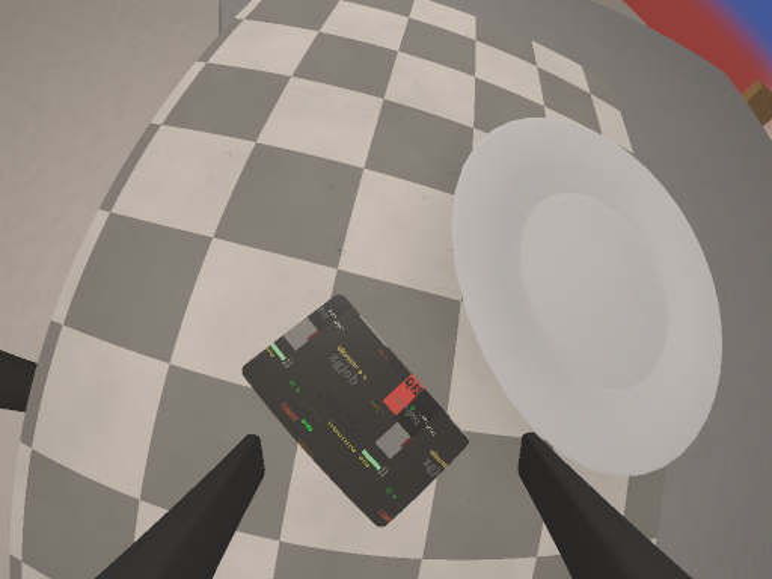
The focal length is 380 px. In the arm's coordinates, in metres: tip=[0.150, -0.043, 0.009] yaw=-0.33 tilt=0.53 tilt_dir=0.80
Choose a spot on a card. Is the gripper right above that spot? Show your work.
Card: at (356, 409)
Where the gripper would land: (361, 449)
Offset right in the image ≈ -0.002 m
Offset up in the image ≈ 0.016 m
Image right, in the arm's axes = (cos(yaw), sin(yaw)) = (cos(-0.33), sin(-0.33)) = (0.946, -0.324)
Image up, in the arm's axes = (-sin(yaw), cos(yaw)) = (0.324, 0.946)
Move = offset right * image right + offset up * image up = -0.002 * (0.946, -0.324) + 0.016 * (0.324, 0.946) = (0.003, 0.016) m
Goal = tip + move = (0.150, -0.043) + (0.003, 0.016) = (0.153, -0.027) m
Distance to move = sqrt(0.003^2 + 0.016^2) = 0.016 m
Lined up (within 0.02 m)? 0.016 < 0.02, so yes
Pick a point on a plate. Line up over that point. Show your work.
Plate: at (587, 294)
Where the gripper would land: (361, 449)
Offset right in the image ≈ 0.124 m
Offset up in the image ≈ 0.074 m
Image right, in the arm's axes = (cos(yaw), sin(yaw)) = (cos(-0.33), sin(-0.33)) = (0.946, -0.324)
Image up, in the arm's axes = (-sin(yaw), cos(yaw)) = (0.324, 0.946)
Move = offset right * image right + offset up * image up = 0.124 * (0.946, -0.324) + 0.074 * (0.324, 0.946) = (0.141, 0.030) m
Goal = tip + move = (0.150, -0.043) + (0.141, 0.030) = (0.291, -0.013) m
Distance to move = sqrt(0.141^2 + 0.030^2) = 0.144 m
Lined up already (within 0.02 m)? 0.144 >= 0.02, so no
